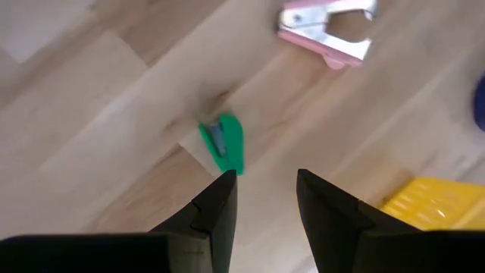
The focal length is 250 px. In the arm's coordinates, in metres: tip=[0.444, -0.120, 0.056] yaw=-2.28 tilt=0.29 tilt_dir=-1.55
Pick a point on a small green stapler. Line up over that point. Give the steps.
Small green stapler: pixel (223, 142)
Where the gripper would land: (243, 150)
Gap right in the image ~ -0.014 m
Gap up in the image ~ 0.007 m
Image right, in the arm's axes = (cos(yaw), sin(yaw)) = (cos(-2.28), sin(-2.28)) = (-0.651, -0.759)
Image up, in the arm's axes = (-sin(yaw), cos(yaw)) = (0.759, -0.651)
Move = gap right * image right + gap up * image up = -0.014 * (-0.651, -0.759) + 0.007 * (0.759, -0.651) = (0.014, 0.006) m
New position = tip + move = (0.444, -0.120) + (0.014, 0.006) = (0.458, -0.114) m
Distance to move = sqrt(0.014**2 + 0.006**2) = 0.015 m
Lined up to begin with (within 0.02 m)? 0.015 < 0.02, so yes
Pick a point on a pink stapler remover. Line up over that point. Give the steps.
Pink stapler remover: pixel (326, 29)
Where the gripper would land: (243, 150)
Gap right in the image ~ 0.048 m
Gap up in the image ~ 0.076 m
Image right, in the arm's axes = (cos(yaw), sin(yaw)) = (cos(-2.28), sin(-2.28)) = (-0.651, -0.759)
Image up, in the arm's axes = (-sin(yaw), cos(yaw)) = (0.759, -0.651)
Move = gap right * image right + gap up * image up = 0.048 * (-0.651, -0.759) + 0.076 * (0.759, -0.651) = (0.026, -0.086) m
New position = tip + move = (0.444, -0.120) + (0.026, -0.086) = (0.470, -0.206) m
Distance to move = sqrt(0.026**2 + (-0.086)**2) = 0.090 m
Lined up to begin with (within 0.02 m)? 0.090 >= 0.02, so no
